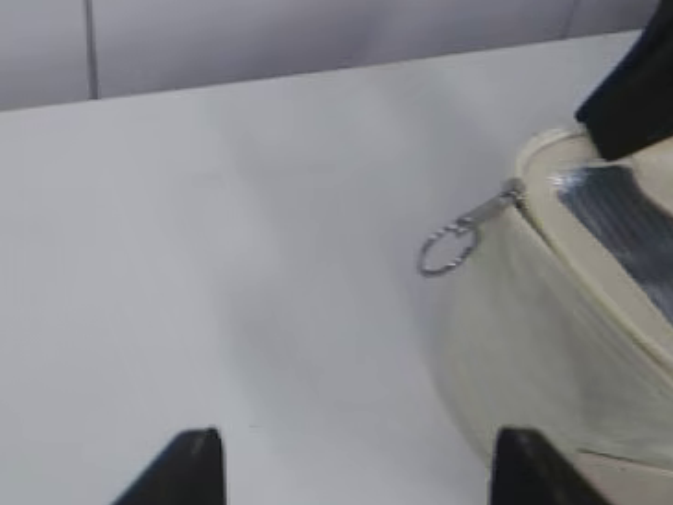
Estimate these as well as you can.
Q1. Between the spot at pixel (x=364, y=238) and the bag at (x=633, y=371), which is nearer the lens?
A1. bag at (x=633, y=371)

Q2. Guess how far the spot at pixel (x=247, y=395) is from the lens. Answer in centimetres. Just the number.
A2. 42.5

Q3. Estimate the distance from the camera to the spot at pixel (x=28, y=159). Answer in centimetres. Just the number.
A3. 52.0

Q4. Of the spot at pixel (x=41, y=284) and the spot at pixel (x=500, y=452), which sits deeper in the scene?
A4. spot at pixel (x=41, y=284)

